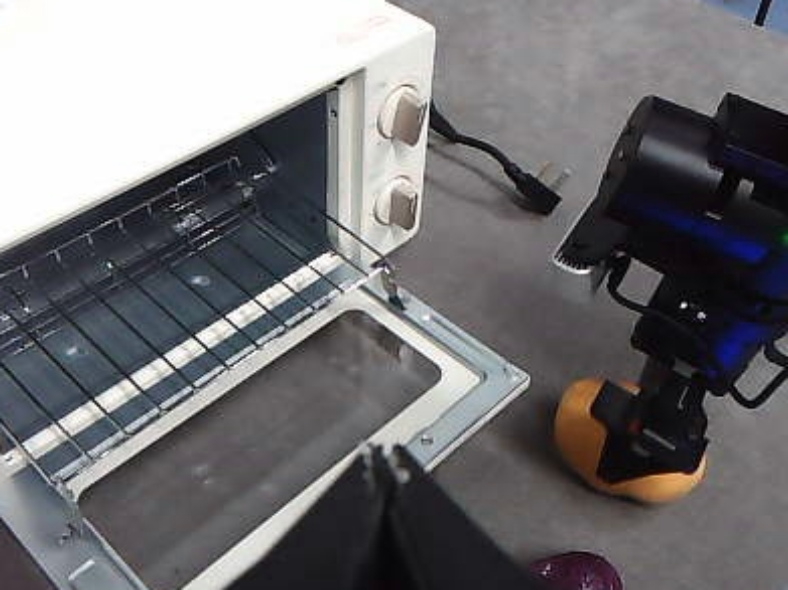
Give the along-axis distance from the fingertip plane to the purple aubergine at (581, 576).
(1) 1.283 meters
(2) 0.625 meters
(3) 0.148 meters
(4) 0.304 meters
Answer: 4
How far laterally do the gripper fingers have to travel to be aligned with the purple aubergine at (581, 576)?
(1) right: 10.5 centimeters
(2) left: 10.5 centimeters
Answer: 1
